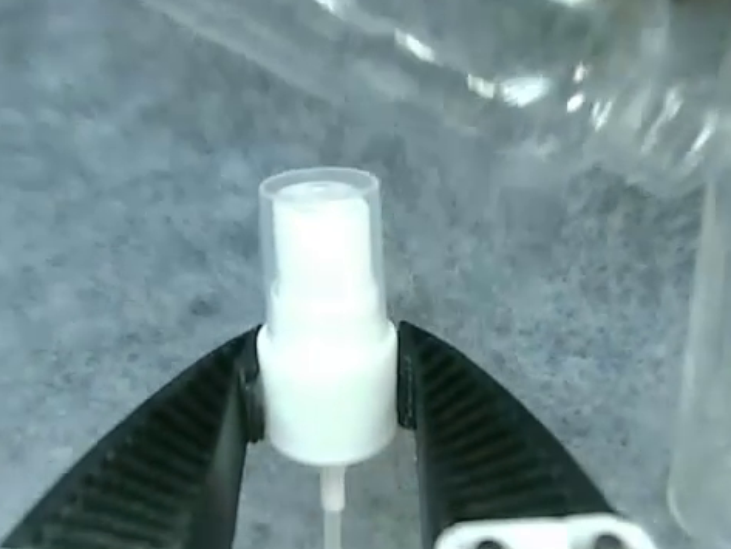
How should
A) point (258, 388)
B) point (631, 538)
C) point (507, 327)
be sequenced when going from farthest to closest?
1. point (507, 327)
2. point (258, 388)
3. point (631, 538)

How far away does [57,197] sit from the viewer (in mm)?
140

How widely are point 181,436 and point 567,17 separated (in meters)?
0.099

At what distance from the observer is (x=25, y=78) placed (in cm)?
13.4

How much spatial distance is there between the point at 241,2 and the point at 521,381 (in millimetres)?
94

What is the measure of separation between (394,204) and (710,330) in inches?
2.64

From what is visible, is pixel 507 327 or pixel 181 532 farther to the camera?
pixel 507 327

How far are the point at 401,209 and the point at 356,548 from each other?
77 millimetres

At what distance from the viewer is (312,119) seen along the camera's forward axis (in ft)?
0.443

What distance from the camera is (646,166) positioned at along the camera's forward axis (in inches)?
5.35

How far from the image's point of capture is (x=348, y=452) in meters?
0.122

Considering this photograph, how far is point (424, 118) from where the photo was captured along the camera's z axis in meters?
0.134

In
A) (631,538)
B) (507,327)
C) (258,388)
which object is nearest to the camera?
(631,538)

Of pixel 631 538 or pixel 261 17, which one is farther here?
pixel 261 17

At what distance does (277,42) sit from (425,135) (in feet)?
0.110

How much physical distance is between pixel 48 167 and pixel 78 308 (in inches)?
1.20

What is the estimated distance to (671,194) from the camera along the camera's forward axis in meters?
0.137

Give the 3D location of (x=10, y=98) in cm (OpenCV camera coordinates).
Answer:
(-7.1, -3.5, 13.5)

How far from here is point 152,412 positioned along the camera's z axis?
0.345ft

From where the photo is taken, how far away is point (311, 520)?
158 mm

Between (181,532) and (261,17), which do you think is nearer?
(181,532)

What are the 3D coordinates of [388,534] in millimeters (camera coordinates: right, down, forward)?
(5, 58, 158)

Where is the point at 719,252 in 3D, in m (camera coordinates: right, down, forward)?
(0.068, -0.004, 0.140)
